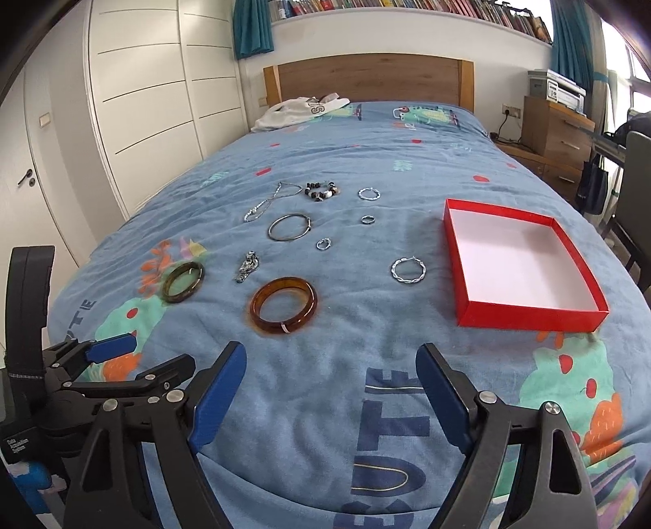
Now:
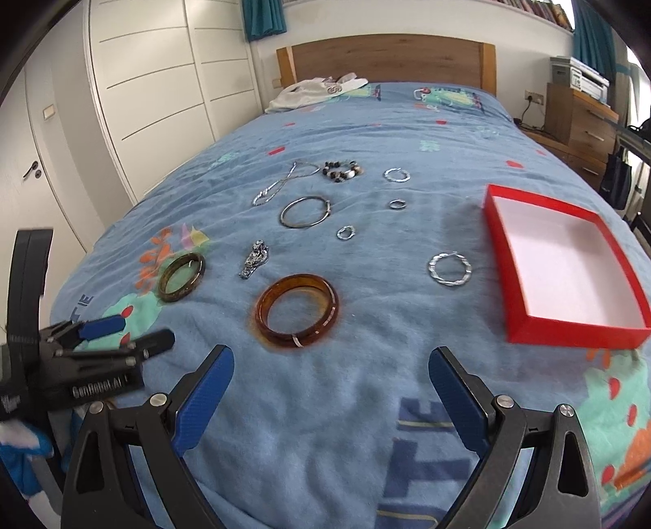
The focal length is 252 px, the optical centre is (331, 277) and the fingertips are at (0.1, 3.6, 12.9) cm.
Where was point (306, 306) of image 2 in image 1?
[291, 302]
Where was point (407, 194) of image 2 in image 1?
[377, 211]
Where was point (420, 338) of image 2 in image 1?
[383, 323]
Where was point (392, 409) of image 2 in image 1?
[360, 377]
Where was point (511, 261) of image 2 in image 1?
[459, 262]
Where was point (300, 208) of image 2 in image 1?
[285, 224]
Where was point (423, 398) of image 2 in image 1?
[386, 368]
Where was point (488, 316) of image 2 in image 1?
[439, 305]
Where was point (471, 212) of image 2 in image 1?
[432, 223]
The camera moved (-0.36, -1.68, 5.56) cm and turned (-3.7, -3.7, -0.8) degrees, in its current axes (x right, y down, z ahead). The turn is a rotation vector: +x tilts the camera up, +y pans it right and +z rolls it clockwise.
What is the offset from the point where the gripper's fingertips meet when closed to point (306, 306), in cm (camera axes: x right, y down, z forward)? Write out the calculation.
Same point in image 1: (291, 302)
Lens distortion: small
Corrected for the turn = (291, 302) rotated by (3.7, 3.7, 0.8) degrees = (307, 285)
Disparity in y = 285 - 306 = -21 px
Pixels from centre = 285 - 277 = 8 px
Depth = (focal length · move down - pixels from centre · move ahead) / disparity = (252 · (-1.68) - 8 · 5.56) / (-21) = (-423.36 - 44.48) / (-21) = -467.84 / (-21) = 22.3 cm
Right of the camera = (x - centre x) · depth / focal length = (306 - 331) · 22.3 / 252 = -2.2 cm
Down from the camera = (y - centre y) · depth / focal length = (306 - 277) · 22.3 / 252 = 2.6 cm
From the fingertips = (right, down, depth) - fingertips = (-2.2, 2.6, 22.3) - (0.1, 3.6, 12.9) = (-2.3, -1.0, 9.4) cm
If I closed now, would that point be between the fingertips? no
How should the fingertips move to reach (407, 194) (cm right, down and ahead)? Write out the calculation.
Same point in image 1: (377, 211)
Lens distortion: too large to triangulate
Depth ≈ 31.6 cm
Right of the camera ≈ 10.3 cm
Down from the camera ≈ -11.2 cm
From the fingertips = (right, down, depth) - fingertips = (10.3, -11.2, 31.6) - (0.1, 3.6, 12.9) = (10.2, -14.8, 18.7) cm
If I closed now, would that point be between the fingertips? no
